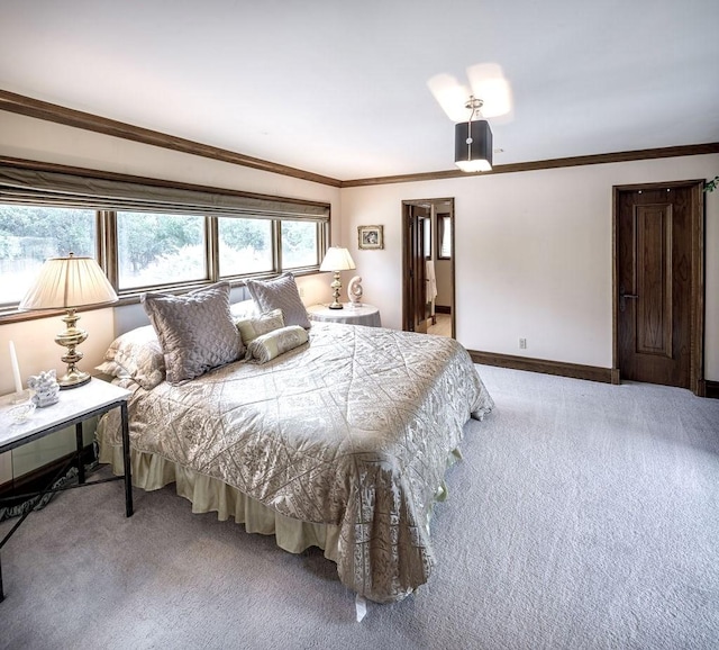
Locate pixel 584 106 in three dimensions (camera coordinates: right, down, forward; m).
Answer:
(1.47, -1.43, 2.79)

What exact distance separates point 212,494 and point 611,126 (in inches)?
149

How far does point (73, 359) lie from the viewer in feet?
8.03

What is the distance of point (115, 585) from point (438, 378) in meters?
1.92

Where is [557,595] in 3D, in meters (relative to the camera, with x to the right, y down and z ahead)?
(0.83, 1.13, 1.79)

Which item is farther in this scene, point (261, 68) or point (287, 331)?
point (287, 331)

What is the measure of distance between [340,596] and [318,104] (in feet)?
8.82

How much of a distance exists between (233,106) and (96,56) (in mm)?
846

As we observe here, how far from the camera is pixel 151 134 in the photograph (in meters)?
3.11

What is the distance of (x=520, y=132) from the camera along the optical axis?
3.39m

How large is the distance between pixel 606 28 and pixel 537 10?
39 cm

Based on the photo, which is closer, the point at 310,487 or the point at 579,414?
the point at 310,487

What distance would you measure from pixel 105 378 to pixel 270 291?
1.38m

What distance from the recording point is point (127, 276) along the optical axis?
317 cm

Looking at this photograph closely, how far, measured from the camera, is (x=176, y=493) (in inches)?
98.2

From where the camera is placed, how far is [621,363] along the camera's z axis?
449 cm

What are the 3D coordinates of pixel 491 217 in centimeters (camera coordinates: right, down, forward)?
(151, -123, 489)

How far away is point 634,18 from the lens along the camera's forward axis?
1714 mm

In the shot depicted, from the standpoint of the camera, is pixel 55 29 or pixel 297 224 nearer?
pixel 55 29

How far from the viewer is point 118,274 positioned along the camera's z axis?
3080 millimetres

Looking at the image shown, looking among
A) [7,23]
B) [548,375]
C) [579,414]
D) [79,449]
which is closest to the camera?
[7,23]

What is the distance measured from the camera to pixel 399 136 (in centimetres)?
349

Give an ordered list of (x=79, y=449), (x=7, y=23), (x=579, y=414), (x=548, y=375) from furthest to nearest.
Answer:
(x=548, y=375) → (x=579, y=414) → (x=79, y=449) → (x=7, y=23)
